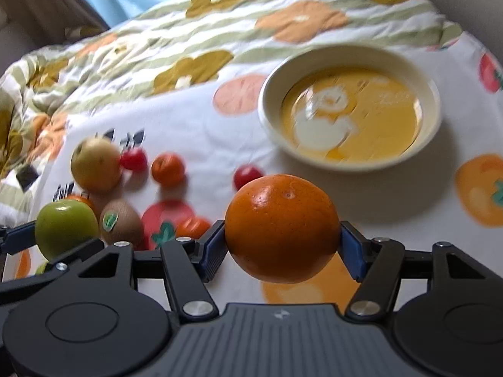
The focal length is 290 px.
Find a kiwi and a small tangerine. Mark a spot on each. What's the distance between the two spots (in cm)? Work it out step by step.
Kiwi: pixel (120, 222), depth: about 24.5 cm
Small tangerine: pixel (168, 169), depth: about 28.9 cm
Difference across the image: about 6.3 cm
Depth difference = 28.9 - 24.5 = 4.4 cm
Distance = sqrt(difference across the image^2 + depth difference^2) = sqrt(6.3^2 + 4.4^2) = 7.7 cm
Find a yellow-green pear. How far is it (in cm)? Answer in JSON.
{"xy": [96, 164], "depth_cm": 28.4}
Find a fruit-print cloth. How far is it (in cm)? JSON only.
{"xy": [185, 123], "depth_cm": 36.2}
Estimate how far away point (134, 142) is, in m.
0.360
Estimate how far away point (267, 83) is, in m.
0.323
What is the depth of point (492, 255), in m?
0.196
